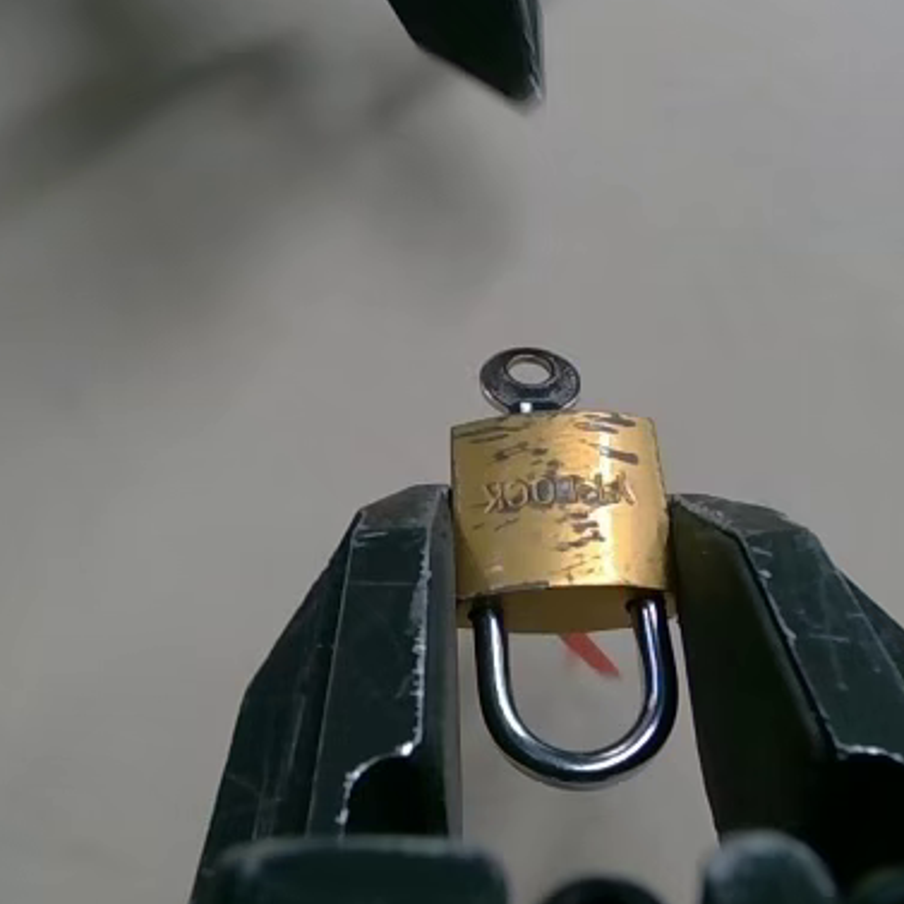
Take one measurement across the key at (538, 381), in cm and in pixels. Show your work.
Physical size ≈ 1.2 cm
Opposite edges: (480, 381), (579, 381)
Size in the image = 579 − 480 = 99 px
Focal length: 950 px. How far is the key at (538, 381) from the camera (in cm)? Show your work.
Depth = focal length × physical size ÷ size in the image = 950 × 1.2 ÷ 99 = 11.5 cm
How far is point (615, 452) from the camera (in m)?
0.102
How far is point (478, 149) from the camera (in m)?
0.215
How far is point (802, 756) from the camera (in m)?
0.064
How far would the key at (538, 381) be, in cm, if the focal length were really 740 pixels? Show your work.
Depth = focal length × physical size ÷ size in the image = 740 × 1.2 ÷ 99 = 9.0 cm
